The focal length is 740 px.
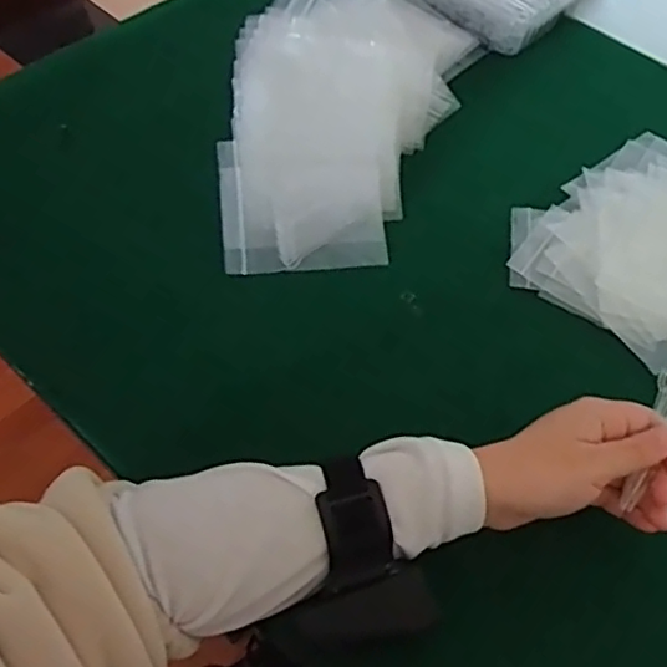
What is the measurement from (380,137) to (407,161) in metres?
0.029

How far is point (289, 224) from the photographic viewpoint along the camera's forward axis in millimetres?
554

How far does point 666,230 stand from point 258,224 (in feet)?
1.010

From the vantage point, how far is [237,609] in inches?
14.78

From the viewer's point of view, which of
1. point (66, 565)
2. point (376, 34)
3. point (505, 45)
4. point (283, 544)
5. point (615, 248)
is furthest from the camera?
point (505, 45)

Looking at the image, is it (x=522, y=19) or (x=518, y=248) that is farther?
(x=522, y=19)

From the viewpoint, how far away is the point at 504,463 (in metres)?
0.403

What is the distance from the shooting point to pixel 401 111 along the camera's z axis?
1.999 ft

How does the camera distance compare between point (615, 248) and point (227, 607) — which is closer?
point (227, 607)

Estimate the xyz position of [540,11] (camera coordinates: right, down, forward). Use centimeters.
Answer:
(18.5, -28.6, 65.8)

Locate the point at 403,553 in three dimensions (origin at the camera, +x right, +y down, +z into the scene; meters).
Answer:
(0.038, 0.118, 0.391)

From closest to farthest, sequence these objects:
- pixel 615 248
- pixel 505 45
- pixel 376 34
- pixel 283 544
pixel 283 544 → pixel 615 248 → pixel 376 34 → pixel 505 45

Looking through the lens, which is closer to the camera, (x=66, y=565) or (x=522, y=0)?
(x=66, y=565)

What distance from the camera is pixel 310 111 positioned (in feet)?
1.903

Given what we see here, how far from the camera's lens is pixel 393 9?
0.626 metres

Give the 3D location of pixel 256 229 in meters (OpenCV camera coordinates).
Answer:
(-0.056, -0.076, 0.549)

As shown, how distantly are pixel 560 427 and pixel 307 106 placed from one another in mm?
322

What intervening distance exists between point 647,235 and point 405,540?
1.033ft

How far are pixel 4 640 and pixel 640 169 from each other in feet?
1.806

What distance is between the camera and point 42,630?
0.316 meters

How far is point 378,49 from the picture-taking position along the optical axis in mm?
611

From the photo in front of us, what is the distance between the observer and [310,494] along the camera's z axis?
384 millimetres

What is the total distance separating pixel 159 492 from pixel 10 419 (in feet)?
3.464
